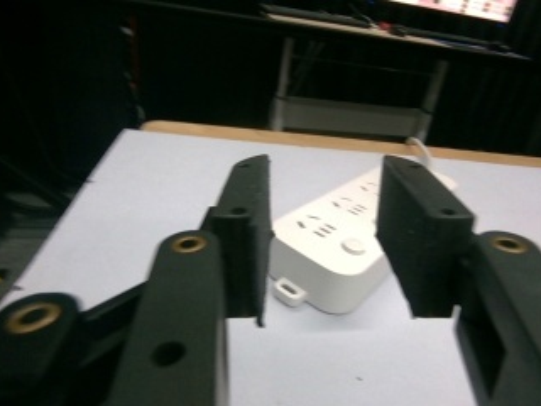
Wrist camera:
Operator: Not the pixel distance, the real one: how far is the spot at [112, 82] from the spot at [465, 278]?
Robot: 1.535 m
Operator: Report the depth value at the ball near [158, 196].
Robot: This image doesn't seem to have a ball in it.
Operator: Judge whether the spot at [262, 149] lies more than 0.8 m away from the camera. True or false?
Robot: false
